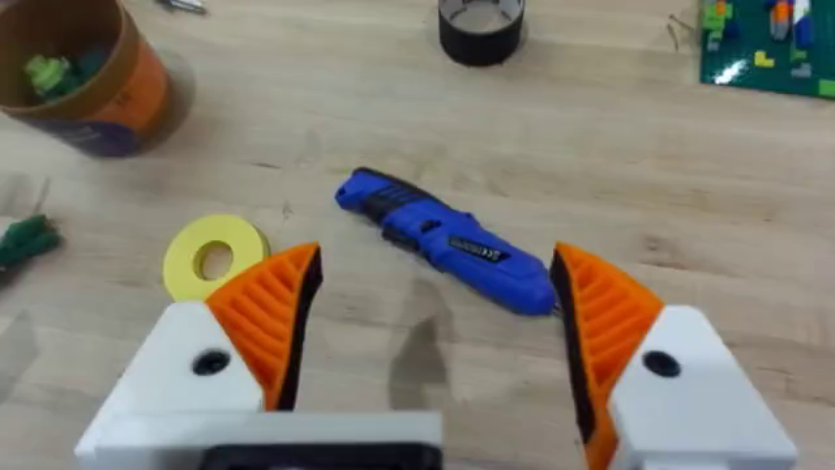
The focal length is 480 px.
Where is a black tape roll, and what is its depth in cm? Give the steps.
Location: (479, 21)
Endpoints: (440, 33), (521, 33)
Apparent size = 521 − 440 = 81 px
Physical size ≈ 7.9 cm
Depth = focal length × physical size ÷ apparent size = 480 × 7.9 ÷ 81 = 46.8 cm
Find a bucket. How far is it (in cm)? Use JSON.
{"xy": [106, 118], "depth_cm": 42.2}
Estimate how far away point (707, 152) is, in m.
0.441
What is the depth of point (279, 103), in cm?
49.0
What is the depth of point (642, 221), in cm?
42.1
